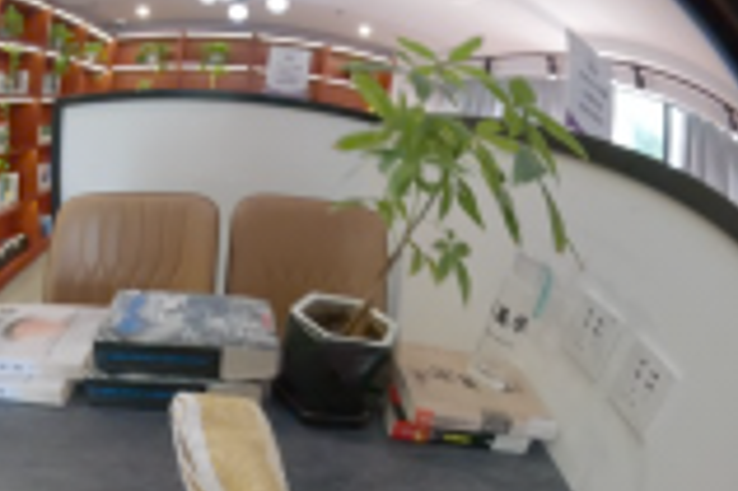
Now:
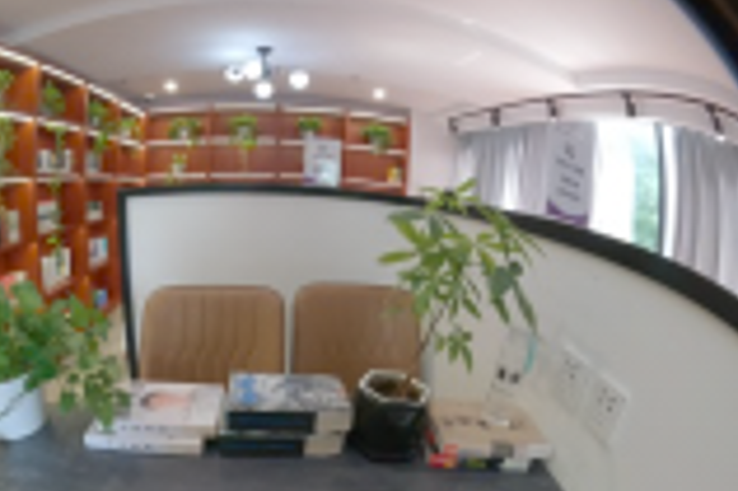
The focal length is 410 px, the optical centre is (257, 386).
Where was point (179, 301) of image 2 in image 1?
[94, 210]
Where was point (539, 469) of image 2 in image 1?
[540, 454]
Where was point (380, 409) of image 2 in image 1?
[322, 349]
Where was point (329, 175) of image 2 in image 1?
[295, 86]
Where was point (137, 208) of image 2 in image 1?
[73, 117]
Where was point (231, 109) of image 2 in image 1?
[205, 37]
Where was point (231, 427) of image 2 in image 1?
[100, 366]
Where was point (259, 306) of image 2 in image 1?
[188, 216]
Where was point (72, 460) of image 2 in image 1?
out of view
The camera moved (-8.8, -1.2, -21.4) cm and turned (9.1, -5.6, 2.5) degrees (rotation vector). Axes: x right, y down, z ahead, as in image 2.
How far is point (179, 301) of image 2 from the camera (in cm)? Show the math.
Match in image 1: (94, 210)
Lens distortion: too large to triangulate
Estimated depth ≈ 113.3 cm
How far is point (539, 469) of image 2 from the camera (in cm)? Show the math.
Match in image 1: (540, 454)
Lens distortion: too large to triangulate
Estimated depth ≈ 62.5 cm
